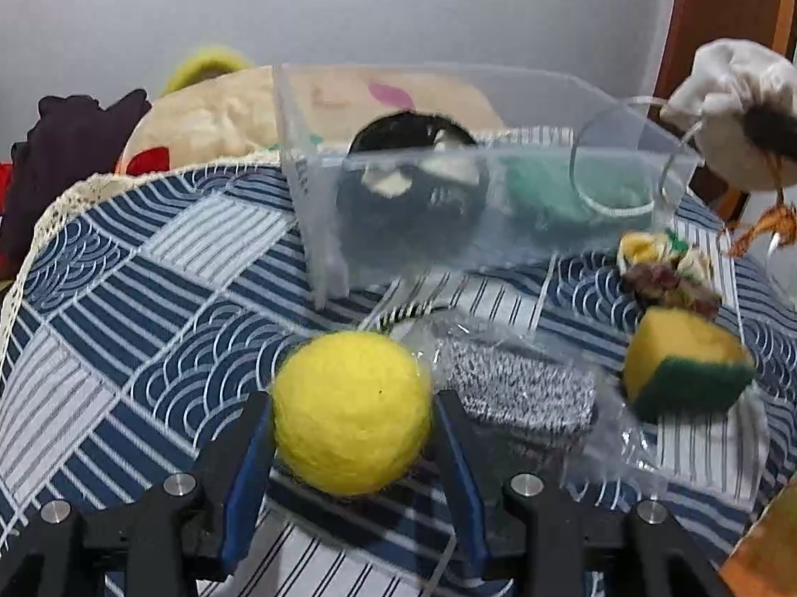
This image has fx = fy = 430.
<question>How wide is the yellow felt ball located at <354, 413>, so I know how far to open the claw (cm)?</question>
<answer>4.0 centimetres.</answer>
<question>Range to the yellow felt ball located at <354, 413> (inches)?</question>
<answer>3.8 inches.</answer>
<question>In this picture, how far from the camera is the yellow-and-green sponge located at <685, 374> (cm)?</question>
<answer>13.5 centimetres.</answer>
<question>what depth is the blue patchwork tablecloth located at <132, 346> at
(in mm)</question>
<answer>185 millimetres.</answer>
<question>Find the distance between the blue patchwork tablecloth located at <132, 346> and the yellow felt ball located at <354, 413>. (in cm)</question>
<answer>13.7 centimetres.</answer>
